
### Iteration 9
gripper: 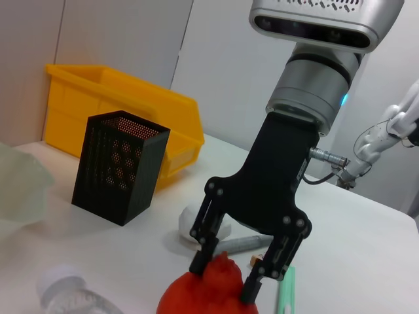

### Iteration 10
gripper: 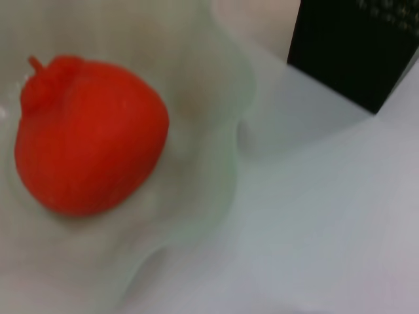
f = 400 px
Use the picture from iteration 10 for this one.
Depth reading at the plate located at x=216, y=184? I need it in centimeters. ~25.6 centimetres
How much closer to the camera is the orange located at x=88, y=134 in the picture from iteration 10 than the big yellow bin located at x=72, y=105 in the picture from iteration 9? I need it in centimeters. 38.5 centimetres
